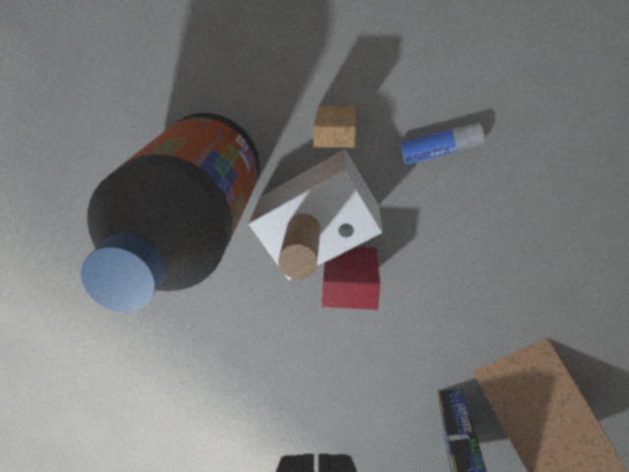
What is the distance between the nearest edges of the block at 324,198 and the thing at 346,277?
8 mm

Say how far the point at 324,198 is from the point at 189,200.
97 mm

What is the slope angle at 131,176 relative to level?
56 deg

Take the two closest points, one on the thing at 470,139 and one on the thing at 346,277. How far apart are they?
66 mm

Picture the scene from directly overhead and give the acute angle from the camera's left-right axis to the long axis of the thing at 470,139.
16 deg

